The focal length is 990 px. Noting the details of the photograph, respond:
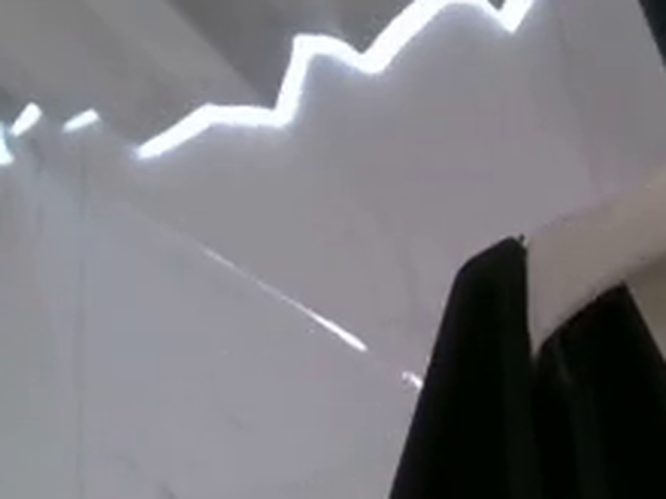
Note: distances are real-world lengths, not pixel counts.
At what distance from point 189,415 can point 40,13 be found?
537 millimetres

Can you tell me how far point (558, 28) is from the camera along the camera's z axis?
1.191 meters

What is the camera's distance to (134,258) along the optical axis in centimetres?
135.4

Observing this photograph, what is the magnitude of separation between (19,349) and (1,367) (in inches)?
1.45

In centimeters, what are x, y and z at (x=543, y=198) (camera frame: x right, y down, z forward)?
(24.6, -6.0, 113.8)

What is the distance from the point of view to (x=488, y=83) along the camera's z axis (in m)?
1.206

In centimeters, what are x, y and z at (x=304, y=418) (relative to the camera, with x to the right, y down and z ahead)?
(-3.3, 20.2, 117.3)

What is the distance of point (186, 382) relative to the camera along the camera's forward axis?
4.127ft

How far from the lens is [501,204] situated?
115.5 centimetres

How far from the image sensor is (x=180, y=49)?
1.352 meters

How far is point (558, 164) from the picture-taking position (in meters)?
1.138

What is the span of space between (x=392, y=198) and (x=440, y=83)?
0.519 ft

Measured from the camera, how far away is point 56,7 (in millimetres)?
1288

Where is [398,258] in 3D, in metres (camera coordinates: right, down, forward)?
(0.080, 0.012, 1.188)

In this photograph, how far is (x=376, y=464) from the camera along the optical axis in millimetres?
1119

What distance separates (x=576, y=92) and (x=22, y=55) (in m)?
0.727

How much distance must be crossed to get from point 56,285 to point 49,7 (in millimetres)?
371
